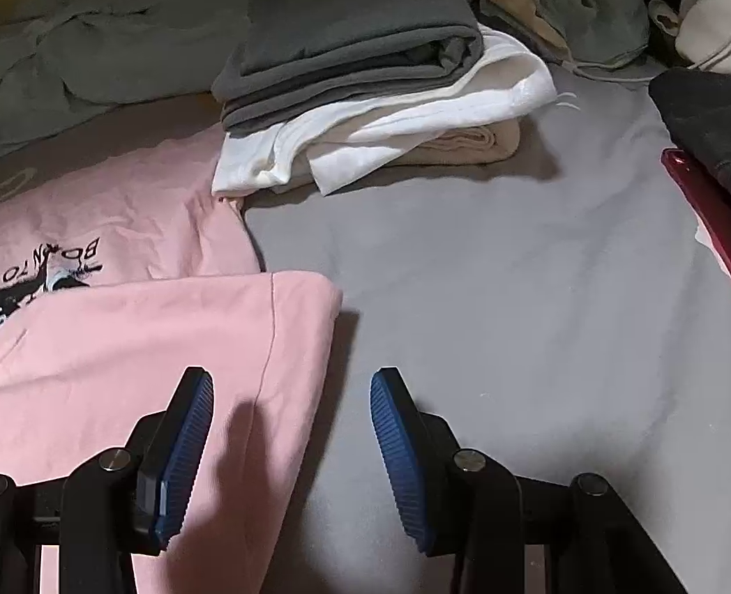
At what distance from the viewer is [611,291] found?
0.176 metres

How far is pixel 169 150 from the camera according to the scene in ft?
1.044

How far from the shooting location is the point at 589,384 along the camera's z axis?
0.500ft

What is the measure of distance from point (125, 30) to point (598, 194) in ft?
1.807

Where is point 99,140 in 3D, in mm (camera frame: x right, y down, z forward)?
(-292, -175, 388)

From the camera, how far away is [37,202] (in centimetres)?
30.7

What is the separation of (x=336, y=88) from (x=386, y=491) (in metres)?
0.206

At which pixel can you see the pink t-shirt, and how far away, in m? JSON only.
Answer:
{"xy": [98, 355], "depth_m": 0.162}

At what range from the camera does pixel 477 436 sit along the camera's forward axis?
0.149 meters

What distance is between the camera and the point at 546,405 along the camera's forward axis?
0.151 metres

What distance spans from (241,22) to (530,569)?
0.526m

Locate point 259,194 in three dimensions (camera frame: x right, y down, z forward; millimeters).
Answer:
(-66, -65, 261)

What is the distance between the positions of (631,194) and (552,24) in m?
0.265

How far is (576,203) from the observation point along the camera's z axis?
21.8cm

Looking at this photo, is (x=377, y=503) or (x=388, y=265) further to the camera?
(x=388, y=265)

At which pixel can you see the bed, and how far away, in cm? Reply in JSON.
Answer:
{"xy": [503, 300], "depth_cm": 18.5}

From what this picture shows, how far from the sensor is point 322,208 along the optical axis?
0.800 ft

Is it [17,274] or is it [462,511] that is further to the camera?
[17,274]

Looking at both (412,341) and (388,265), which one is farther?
(388,265)
